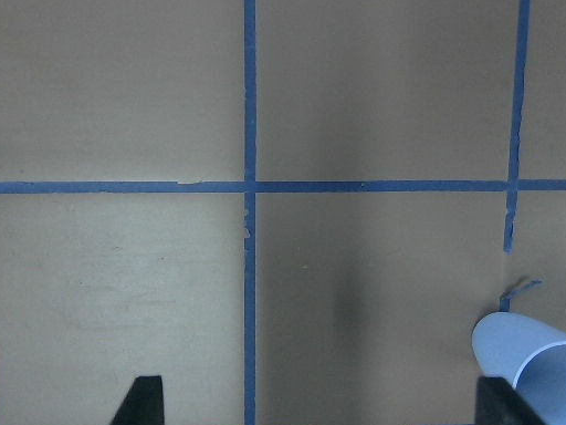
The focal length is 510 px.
depth at the spot at [261, 192] - 460 millimetres
estimated depth of the spot at [559, 44] - 459 millimetres
lens-to-spot at [398, 342] distance - 489 millimetres
